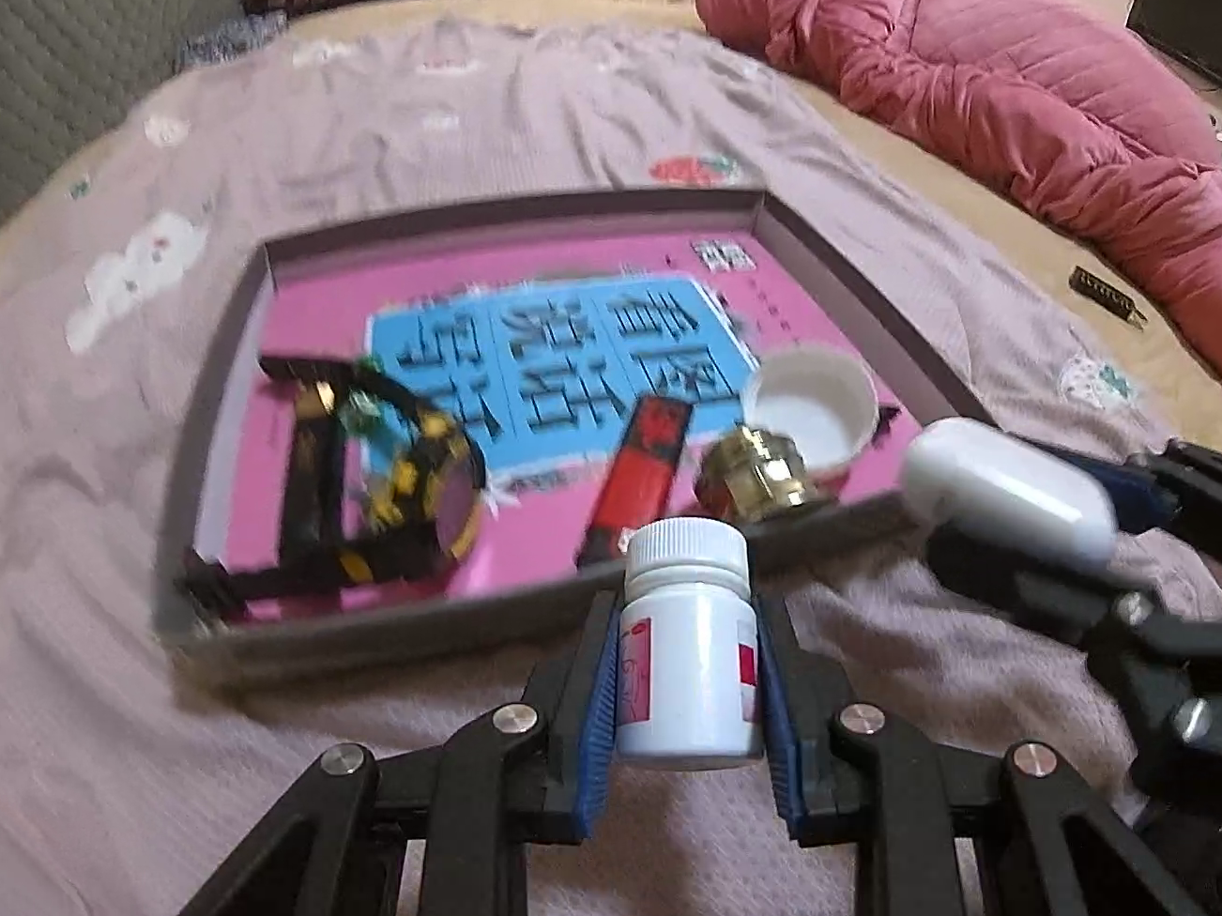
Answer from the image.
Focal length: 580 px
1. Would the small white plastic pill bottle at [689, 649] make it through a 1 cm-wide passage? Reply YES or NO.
NO
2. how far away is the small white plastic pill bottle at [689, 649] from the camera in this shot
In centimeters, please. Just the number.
9.5
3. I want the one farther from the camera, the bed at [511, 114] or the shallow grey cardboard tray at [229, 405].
bed
